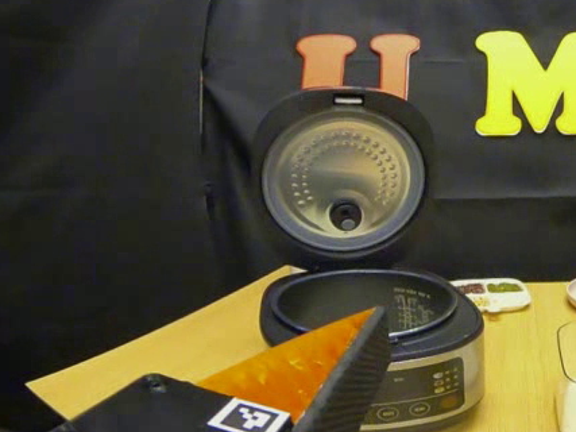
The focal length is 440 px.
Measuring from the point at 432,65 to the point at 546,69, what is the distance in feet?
0.915

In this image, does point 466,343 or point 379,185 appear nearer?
point 466,343

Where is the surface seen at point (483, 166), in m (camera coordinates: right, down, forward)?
(0.446, -0.124, 0.905)

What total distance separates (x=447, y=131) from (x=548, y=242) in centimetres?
38.6

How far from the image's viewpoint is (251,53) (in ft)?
3.557

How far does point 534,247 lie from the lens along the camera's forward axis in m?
0.883

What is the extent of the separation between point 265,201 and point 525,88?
69.7 cm

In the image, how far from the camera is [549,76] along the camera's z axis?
0.797 metres

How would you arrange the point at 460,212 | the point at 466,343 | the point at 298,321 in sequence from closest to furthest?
the point at 466,343
the point at 298,321
the point at 460,212

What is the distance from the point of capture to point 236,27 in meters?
1.095

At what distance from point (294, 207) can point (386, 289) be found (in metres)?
0.163

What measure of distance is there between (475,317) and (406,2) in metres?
0.892

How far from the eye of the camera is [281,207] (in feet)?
1.816

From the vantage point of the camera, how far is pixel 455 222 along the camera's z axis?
95.2 cm

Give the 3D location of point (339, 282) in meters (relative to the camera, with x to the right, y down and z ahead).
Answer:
(0.060, 0.095, 0.544)

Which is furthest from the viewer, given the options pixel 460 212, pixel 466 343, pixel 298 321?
pixel 460 212

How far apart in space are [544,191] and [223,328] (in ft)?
2.502

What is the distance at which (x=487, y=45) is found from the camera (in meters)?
0.849

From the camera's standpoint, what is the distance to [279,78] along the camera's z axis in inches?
41.79

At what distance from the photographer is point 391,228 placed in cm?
55.4

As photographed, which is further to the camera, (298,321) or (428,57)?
(428,57)

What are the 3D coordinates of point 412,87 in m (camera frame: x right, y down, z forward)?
(0.282, -0.342, 0.935)
